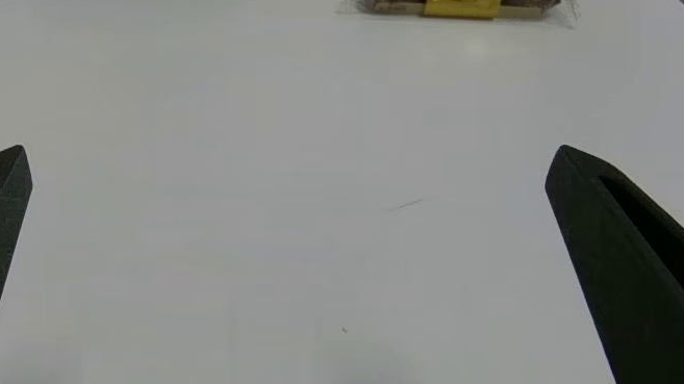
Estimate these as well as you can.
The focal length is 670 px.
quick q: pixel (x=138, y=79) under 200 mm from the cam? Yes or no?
No

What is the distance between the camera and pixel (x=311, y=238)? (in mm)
Depth: 273 mm.

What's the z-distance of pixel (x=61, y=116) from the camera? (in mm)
About 313 mm.

